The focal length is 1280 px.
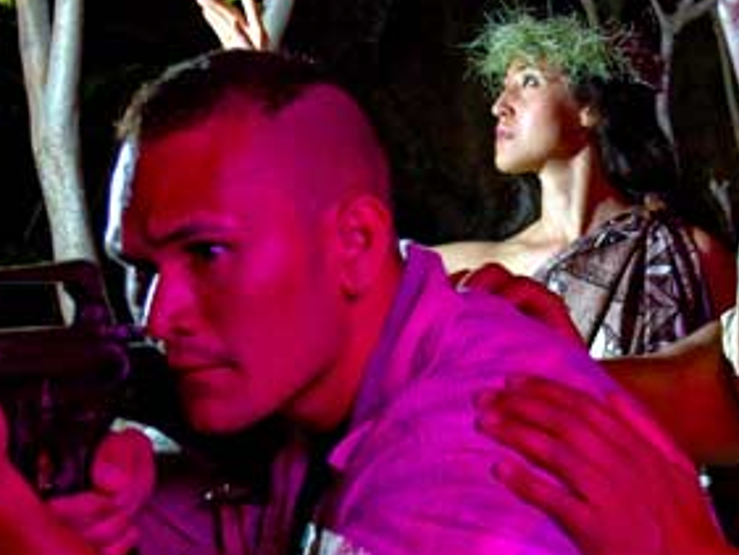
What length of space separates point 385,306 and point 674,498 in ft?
1.82

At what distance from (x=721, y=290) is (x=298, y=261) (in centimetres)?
400

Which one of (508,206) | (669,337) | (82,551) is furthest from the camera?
(508,206)

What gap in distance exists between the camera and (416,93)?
7390 millimetres

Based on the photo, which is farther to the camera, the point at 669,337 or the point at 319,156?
the point at 669,337

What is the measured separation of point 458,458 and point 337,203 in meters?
0.51

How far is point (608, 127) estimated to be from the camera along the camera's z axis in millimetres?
5755

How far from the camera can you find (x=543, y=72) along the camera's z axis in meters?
5.80

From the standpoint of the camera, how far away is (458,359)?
1.74 metres

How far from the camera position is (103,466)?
1.41 m

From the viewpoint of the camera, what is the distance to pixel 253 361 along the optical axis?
70.0 inches

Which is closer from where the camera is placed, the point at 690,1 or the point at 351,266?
the point at 351,266

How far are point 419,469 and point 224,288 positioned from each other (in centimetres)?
42

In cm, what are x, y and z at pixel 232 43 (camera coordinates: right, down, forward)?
(-33, -57, 321)

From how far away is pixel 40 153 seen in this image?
2945 millimetres

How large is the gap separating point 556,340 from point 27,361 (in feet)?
2.57

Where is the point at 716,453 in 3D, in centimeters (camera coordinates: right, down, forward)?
(80, 41, 287)

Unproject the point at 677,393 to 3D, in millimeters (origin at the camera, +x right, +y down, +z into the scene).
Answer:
(699, 263, 2855)

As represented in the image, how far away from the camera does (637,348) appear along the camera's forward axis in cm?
540

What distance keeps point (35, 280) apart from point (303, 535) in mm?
759

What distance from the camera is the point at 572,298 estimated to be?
5626 millimetres

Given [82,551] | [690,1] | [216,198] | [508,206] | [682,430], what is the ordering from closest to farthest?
[82,551] < [216,198] < [682,430] < [690,1] < [508,206]

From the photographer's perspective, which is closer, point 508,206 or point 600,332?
point 600,332
